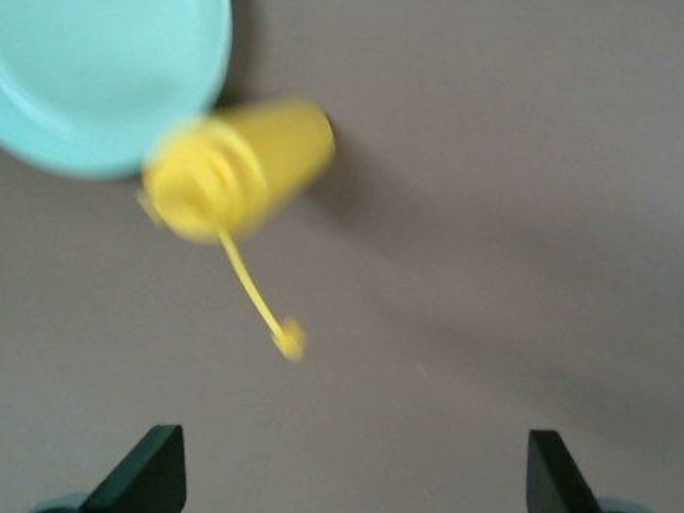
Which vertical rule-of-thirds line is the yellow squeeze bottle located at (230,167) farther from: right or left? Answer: right
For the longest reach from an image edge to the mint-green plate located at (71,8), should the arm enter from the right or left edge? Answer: right
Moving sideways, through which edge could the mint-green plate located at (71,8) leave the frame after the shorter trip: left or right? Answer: left
